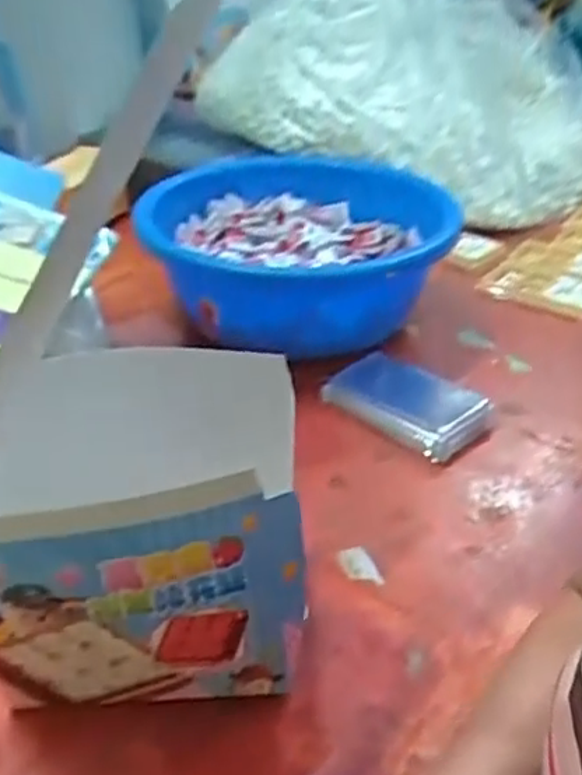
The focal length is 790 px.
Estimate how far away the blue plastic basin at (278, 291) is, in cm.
82.7
